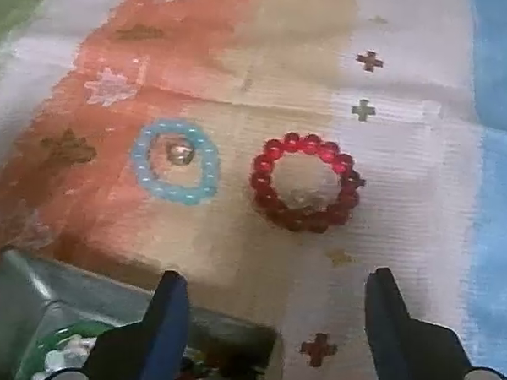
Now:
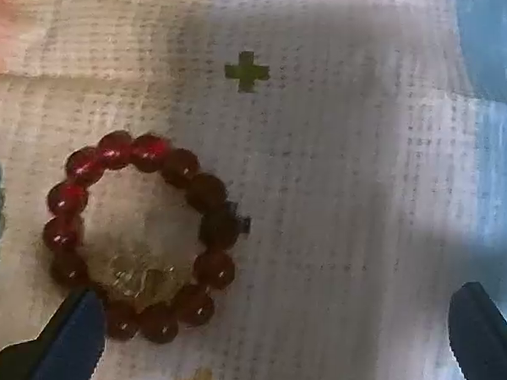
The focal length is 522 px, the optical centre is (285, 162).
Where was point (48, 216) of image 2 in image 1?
[252, 171]
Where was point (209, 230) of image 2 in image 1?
[344, 182]
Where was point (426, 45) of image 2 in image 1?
[456, 102]
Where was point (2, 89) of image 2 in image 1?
[216, 108]
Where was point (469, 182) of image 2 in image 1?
[478, 167]
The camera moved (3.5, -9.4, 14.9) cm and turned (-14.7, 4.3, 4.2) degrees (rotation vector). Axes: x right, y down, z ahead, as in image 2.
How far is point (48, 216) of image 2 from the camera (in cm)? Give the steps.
In image 1: (252, 171)
Lens distortion: too large to triangulate
Depth by eye: about 16.8 cm
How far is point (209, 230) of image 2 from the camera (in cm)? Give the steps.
In image 1: (344, 182)
Lens distortion: small
With the camera's turn undone = (344, 182) rotated by (14.7, -4.3, -4.2) degrees = (302, 43)
Parallax in y = 43 - 230 = -187 px
Pixels from centre = 43 - 162 = -119 px
Depth = (focal length * move down - pixels from centre * move ahead) / parallax = (522 * (-9.4) - (-119) * 14.9) / (-187) = (-4906.8 - (-1773.1)) / (-187) = -3133.7 / (-187) = 16.8 cm
